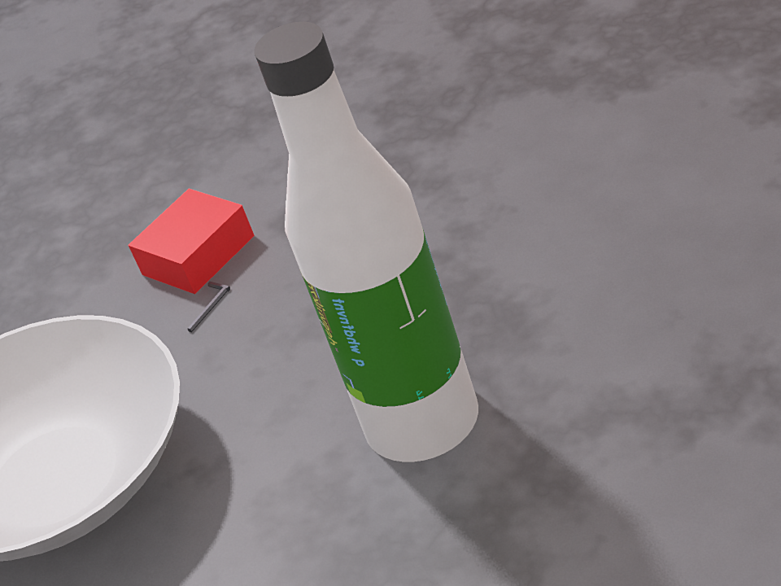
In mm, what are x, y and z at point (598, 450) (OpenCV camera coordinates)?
(100, 75, 795)

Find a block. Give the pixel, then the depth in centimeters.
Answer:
[191,240], 96.3 centimeters

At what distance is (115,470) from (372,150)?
0.803ft

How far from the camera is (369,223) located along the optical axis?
0.73m

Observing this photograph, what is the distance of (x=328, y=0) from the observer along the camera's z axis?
1.17m

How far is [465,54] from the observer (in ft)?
3.54

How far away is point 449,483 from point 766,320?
180 millimetres

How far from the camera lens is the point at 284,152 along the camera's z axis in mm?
1048

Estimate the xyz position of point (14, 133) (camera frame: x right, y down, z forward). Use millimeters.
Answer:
(-261, -110, 1149)

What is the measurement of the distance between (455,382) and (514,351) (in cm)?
6.6

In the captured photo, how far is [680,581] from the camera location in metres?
0.73

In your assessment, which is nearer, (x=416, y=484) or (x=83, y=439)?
(x=416, y=484)

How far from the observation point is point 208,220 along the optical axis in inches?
38.32

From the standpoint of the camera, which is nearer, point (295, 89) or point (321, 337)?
point (295, 89)

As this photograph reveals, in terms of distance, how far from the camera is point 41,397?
913 millimetres

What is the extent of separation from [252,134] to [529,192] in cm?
21.1

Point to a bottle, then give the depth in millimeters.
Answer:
(365, 260), 736 millimeters

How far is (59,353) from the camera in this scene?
91.4 cm

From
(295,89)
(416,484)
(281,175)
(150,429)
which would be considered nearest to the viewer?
(295,89)
